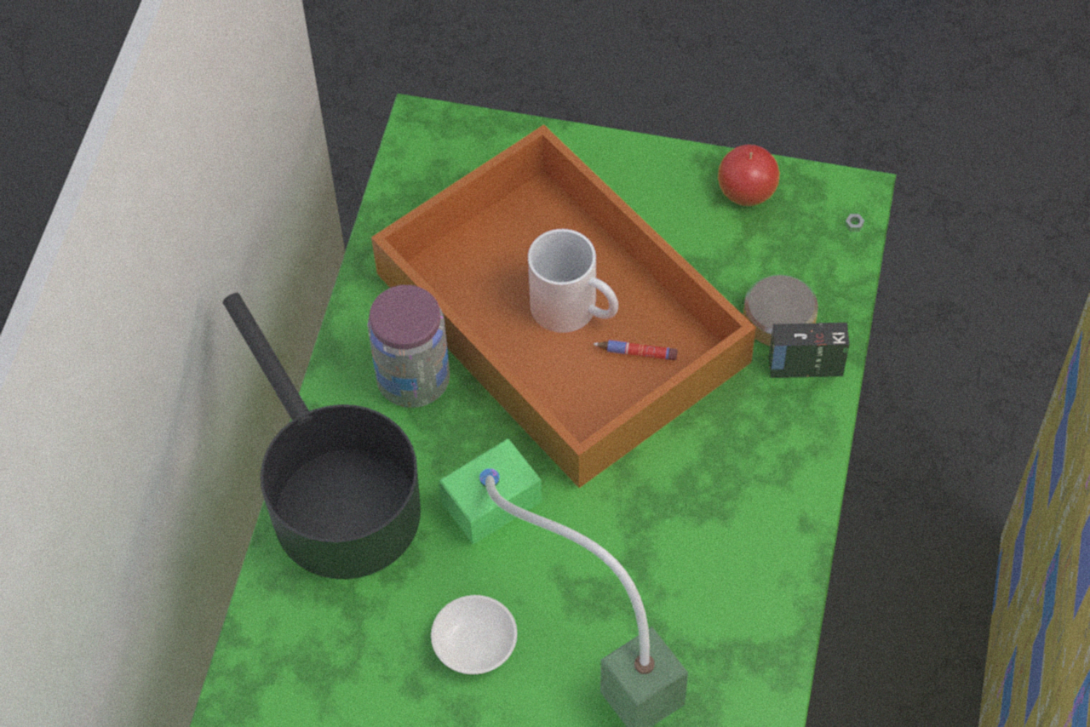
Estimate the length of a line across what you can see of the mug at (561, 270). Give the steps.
Physical span ~ 11.9 cm
Edges: (548, 231), (581, 326)
Apparent span = sqrt((581 - 548)**2 + (326 - 231)**2) = 101 px
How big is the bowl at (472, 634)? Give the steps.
Physical span ~ 8.8 cm
Edges: (444, 663), (502, 605)
Apparent span = sqrt((502 - 444)**2 + (663 - 605)**2) = 82 px
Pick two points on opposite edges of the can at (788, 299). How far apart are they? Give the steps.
Physical span ~ 8.4 cm
Edges: (749, 320), (810, 288)
Apparent span = sqrt((810 - 749)**2 + (320 - 288)**2) = 69 px
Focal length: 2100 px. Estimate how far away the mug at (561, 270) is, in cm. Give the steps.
Distance = focal length * physical span / apparent span = 2100 * 11.9 / 101 = 247.4 cm
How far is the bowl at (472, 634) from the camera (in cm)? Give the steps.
Distance = focal length * physical span / apparent span = 2100 * 8.8 / 82 = 225.4 cm
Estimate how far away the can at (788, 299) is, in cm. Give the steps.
Distance = focal length * physical span / apparent span = 2100 * 8.4 / 69 = 255.7 cm
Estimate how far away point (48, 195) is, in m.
3.685
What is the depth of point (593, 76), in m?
3.805
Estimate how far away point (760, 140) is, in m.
3.721
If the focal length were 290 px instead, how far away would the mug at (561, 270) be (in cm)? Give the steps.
Distance = focal length * physical span / apparent span = 290 * 11.9 / 101 = 34.2 cm
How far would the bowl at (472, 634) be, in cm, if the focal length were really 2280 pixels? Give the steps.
Distance = focal length * physical span / apparent span = 2280 * 8.8 / 82 = 244.7 cm
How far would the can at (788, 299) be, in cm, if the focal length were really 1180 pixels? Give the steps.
Distance = focal length * physical span / apparent span = 1180 * 8.4 / 69 = 143.7 cm
